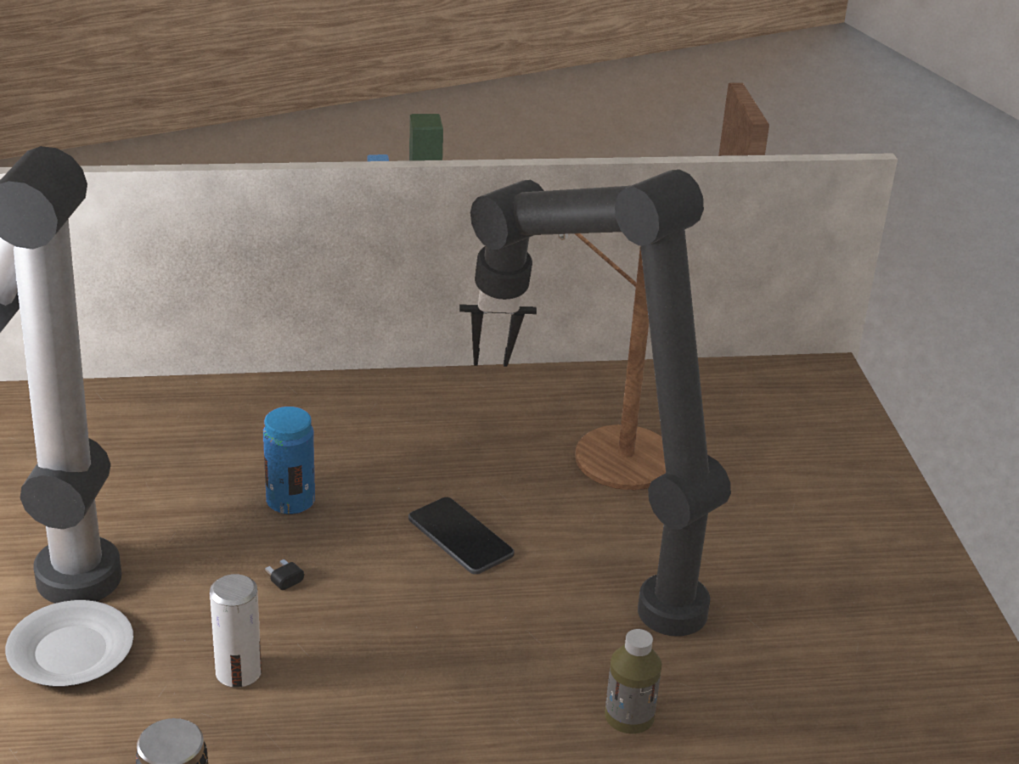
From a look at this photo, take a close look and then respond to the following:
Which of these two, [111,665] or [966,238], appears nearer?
[111,665]

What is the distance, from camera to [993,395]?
12.715 feet

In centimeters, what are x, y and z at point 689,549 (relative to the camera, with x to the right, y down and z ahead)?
(21.4, 20.0, 190.2)

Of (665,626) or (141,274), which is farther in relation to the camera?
(141,274)

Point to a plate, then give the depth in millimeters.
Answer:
(69,643), 1892 millimeters

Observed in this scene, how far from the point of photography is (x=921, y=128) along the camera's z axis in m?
5.170

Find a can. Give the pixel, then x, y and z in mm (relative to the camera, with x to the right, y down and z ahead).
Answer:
(236, 630), at (-308, 280, 1796)

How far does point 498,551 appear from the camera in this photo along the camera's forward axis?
2.065 metres

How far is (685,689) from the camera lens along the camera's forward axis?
1883 millimetres

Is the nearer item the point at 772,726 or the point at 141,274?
the point at 772,726

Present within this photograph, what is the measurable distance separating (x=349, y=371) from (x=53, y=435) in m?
0.651

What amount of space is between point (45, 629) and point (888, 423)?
123.2 cm

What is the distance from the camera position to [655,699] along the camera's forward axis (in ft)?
5.940

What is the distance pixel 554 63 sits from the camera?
5417 mm

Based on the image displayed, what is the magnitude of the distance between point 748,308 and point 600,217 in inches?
28.55

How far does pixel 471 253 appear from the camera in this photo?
91.88 inches

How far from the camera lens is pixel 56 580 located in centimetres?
193.7

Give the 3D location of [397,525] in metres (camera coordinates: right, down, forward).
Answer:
(-0.148, 0.190, 2.113)

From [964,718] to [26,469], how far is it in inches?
49.62
